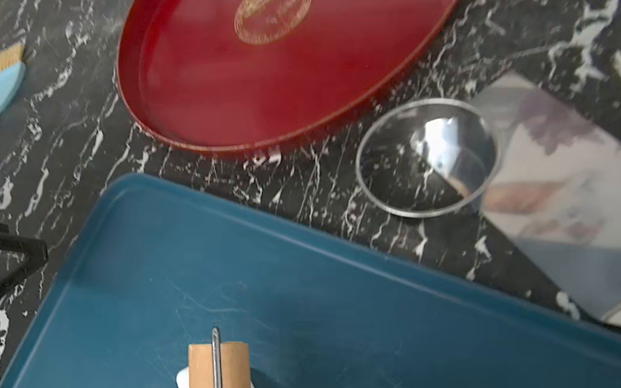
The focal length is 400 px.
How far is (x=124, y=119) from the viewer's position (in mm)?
385

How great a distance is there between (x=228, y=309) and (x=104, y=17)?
39.1 centimetres

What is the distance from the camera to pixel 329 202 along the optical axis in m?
0.294

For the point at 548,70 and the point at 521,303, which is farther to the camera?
the point at 548,70

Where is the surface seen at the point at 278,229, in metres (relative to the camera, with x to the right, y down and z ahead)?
(-0.024, 0.024, 0.287)

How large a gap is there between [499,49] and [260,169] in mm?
170

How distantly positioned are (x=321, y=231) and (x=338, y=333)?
6.2 centimetres

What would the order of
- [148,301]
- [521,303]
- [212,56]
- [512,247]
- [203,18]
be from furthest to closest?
[203,18]
[212,56]
[148,301]
[512,247]
[521,303]

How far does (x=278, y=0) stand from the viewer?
39.5 centimetres

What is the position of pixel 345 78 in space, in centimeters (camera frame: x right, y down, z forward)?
(2.1, -7.9, 33.5)

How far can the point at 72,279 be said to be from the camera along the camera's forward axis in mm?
312

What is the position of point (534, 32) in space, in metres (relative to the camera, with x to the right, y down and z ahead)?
(0.133, -0.091, 0.318)

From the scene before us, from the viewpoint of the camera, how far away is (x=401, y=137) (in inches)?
12.00

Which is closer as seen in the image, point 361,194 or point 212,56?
point 361,194

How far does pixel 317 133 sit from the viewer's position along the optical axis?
0.307 metres

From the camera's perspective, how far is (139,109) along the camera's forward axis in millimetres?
366

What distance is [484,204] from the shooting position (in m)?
0.271

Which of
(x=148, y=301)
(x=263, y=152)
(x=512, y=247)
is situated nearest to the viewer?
(x=512, y=247)

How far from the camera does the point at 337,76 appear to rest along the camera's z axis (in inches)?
13.30

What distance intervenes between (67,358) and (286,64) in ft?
0.959

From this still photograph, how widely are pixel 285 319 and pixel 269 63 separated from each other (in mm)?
209

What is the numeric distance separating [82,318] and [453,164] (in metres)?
0.294

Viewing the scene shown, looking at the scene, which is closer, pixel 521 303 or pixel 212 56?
pixel 521 303
